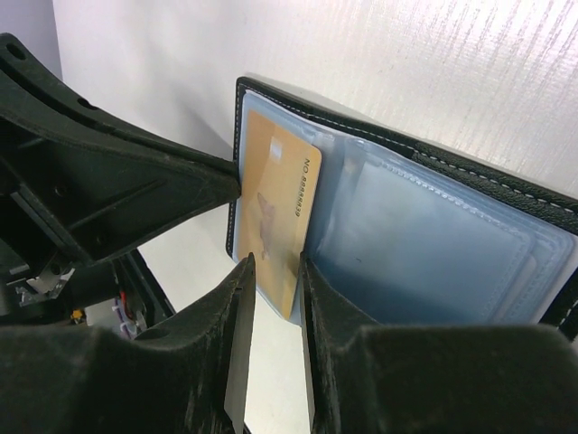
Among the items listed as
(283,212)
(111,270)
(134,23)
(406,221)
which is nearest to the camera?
(406,221)

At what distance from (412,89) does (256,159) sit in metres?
0.077

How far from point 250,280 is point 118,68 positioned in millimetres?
270

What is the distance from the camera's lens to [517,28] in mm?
85

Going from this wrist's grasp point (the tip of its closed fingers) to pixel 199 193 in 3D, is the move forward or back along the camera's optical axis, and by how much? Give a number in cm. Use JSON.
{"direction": "forward", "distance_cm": 2.3}

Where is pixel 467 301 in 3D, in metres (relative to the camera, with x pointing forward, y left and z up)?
(0.101, -0.051, -0.024)

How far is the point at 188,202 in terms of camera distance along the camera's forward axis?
6.83 inches

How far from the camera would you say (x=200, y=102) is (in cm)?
21.1

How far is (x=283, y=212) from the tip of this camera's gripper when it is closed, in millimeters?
24

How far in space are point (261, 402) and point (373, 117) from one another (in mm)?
200

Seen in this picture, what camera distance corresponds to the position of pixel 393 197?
11.5 centimetres

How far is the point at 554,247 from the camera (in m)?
0.086

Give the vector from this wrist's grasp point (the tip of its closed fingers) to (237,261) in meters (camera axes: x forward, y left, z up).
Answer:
(0.064, 0.026, -0.006)

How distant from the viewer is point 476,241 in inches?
3.82

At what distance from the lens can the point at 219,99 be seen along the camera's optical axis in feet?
0.634

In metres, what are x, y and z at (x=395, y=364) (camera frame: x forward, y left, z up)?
(0.032, -0.009, -0.013)

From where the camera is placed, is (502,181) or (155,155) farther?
(155,155)

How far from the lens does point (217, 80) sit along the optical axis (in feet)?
0.627

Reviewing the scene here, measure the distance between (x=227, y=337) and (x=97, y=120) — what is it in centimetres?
12.6

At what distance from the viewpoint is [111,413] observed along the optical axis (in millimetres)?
39

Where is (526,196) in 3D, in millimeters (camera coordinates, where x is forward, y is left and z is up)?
(89, -60, 6)

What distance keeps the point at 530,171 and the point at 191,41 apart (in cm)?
18.8

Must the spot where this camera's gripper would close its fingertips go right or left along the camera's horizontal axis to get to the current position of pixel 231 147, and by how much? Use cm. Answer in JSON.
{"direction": "left", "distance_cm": 2.7}

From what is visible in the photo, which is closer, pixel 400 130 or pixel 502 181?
pixel 502 181

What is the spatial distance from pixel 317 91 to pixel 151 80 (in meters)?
0.175

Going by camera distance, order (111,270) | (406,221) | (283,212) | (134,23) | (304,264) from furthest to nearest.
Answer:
(111,270) > (134,23) > (283,212) > (304,264) > (406,221)

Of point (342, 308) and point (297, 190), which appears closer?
point (342, 308)
